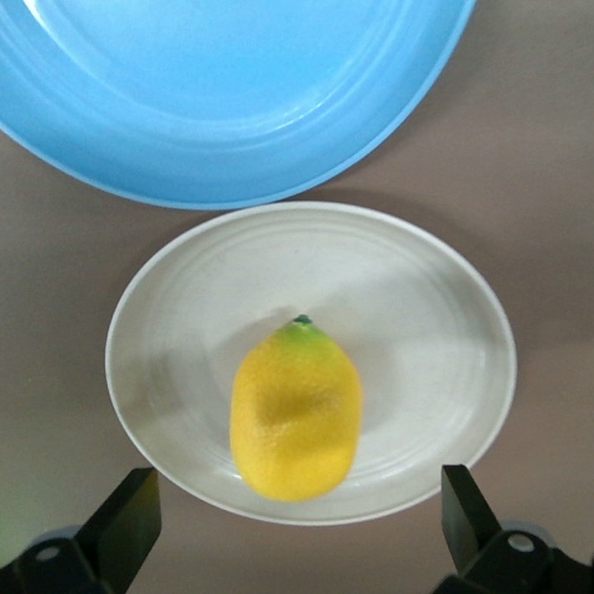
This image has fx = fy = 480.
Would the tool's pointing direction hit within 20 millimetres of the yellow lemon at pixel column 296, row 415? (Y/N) Y
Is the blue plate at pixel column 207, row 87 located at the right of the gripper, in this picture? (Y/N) N
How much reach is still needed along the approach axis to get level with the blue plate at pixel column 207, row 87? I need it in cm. 3.2 centimetres forward.
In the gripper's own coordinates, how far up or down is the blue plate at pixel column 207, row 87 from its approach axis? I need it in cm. Shift 13.7 centimetres up.
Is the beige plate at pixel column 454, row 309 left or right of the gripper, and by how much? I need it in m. Something like 0.067 metres to the right.
